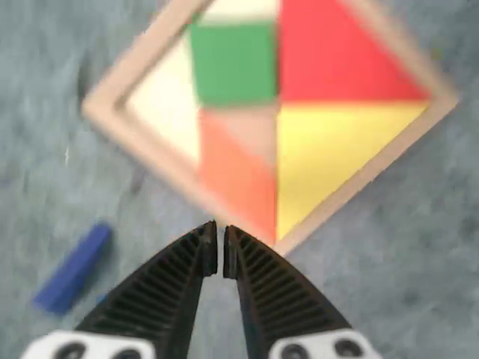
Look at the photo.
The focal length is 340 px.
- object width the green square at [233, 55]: 3.5cm.
